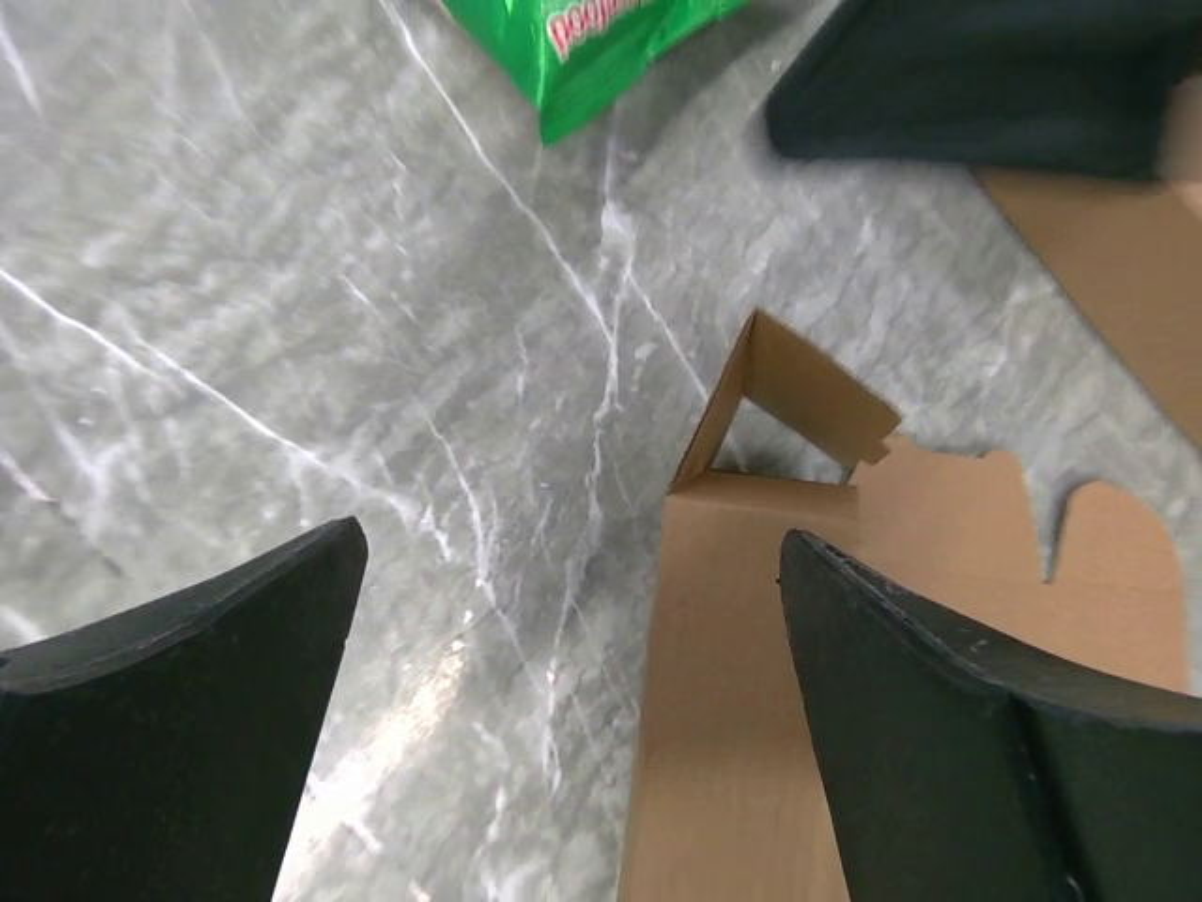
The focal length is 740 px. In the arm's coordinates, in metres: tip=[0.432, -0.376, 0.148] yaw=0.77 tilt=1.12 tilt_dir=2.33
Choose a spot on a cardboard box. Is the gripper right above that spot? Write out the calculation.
Cardboard box: at (727, 825)
Spot straight below the gripper: (576, 584)
Error right in the image ≈ 0.036 m
Error up in the image ≈ -0.059 m
Image right, in the arm's axes = (cos(yaw), sin(yaw)) = (cos(0.77), sin(0.77)) = (0.718, 0.696)
Image up, in the arm's axes = (-sin(yaw), cos(yaw)) = (-0.696, 0.718)
Move = error right × image right + error up × image up = 0.036 × (0.718, 0.696) + (-0.059) × (-0.696, 0.718) = (0.067, -0.017) m
Target = tip + move = (0.432, -0.376) + (0.067, -0.017) = (0.499, -0.393) m
Length of the move = √(0.067² + (-0.017)²) = 0.069 m
Lined up (within 0.02 m)? 0.069 ≥ 0.02, so no
